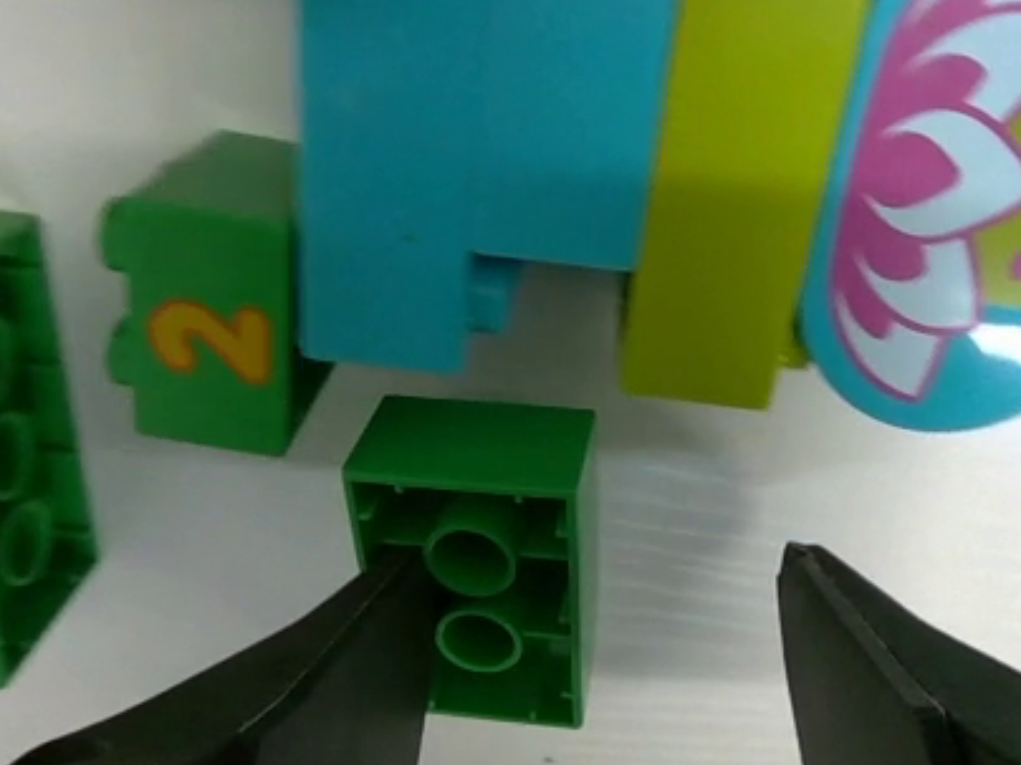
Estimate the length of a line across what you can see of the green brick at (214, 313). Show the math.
Physical size: about 3.9 cm
Endpoints: (204, 145), (223, 448)
Size in pixels = sqrt((223 - 204)^2 + (448 - 145)^2) = 304 px
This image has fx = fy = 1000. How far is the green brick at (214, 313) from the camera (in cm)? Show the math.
Depth = focal length * physical size / size in pixels = 1000 * 3.9 / 304 = 12.8 cm
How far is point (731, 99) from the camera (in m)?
0.103
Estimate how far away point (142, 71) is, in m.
0.131
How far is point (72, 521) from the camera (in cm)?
16.3
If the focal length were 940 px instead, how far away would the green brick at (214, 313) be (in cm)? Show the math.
Depth = focal length * physical size / size in pixels = 940 * 3.9 / 304 = 12.1 cm
